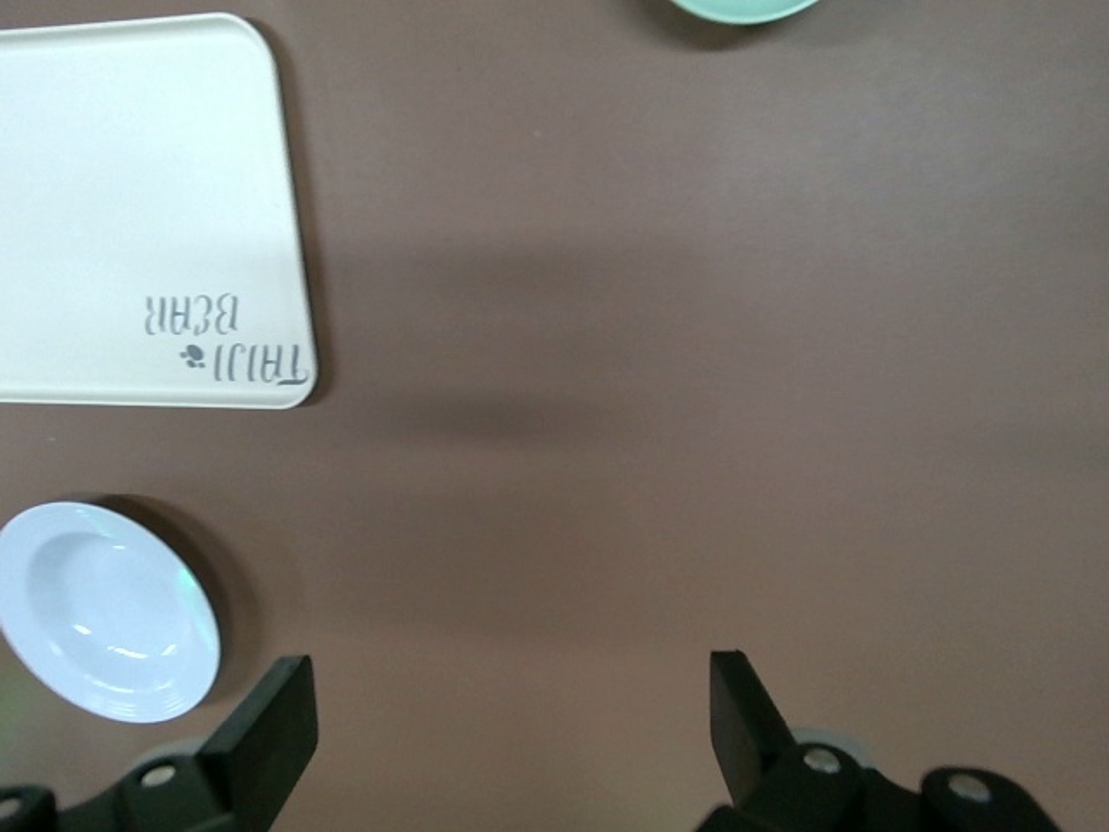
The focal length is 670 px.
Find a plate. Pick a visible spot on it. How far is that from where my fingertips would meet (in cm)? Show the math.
Where the fingertips would meet: pixel (514, 663), depth: about 16.4 cm
Plate: pixel (106, 612), depth: about 59.9 cm
Forward = object depth - fingertip depth = 59.9 - 16.4 = 43.5 cm
Right of the fingertips: about -39.7 cm
Down from the fingertips: about 11.5 cm
Total distance = sqrt(forward^2 + right^2 + down^2) = sqrt(43.5^2 + (-39.7)^2 + 11.5^2) = 60.0 cm
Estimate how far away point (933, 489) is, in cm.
44.2
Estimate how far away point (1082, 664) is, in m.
0.459
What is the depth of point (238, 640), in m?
0.597
